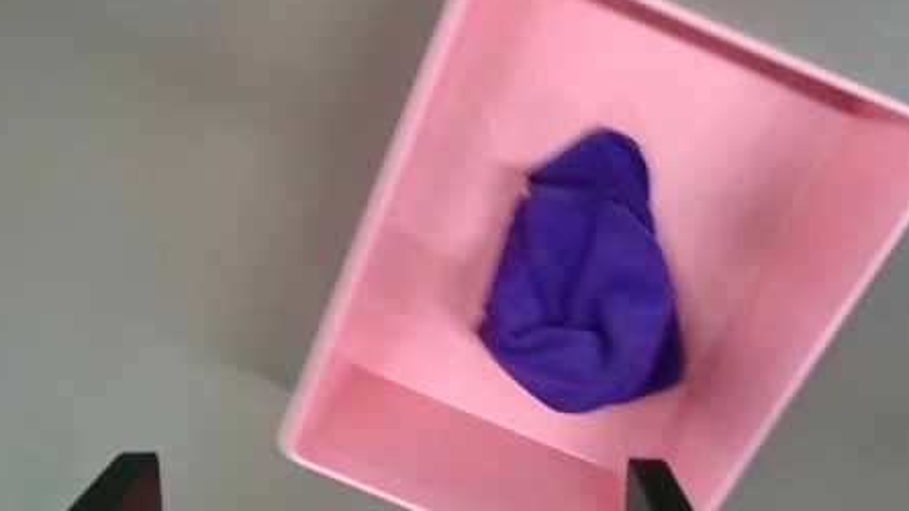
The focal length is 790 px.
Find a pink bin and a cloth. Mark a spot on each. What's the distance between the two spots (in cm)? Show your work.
Pink bin: pixel (791, 172), depth ≈ 47.6 cm
Cloth: pixel (583, 326), depth ≈ 46.7 cm
Offset in the image plane ≈ 15.7 cm
Depth offset = 47.6 − 46.7 = 0.9 cm
Total distance = √(offset in the image plane² + depth offset²) = √(15.7² + 0.9²) = 15.7 cm
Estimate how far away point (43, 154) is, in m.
0.534
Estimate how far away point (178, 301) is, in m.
0.561
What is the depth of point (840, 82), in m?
0.376
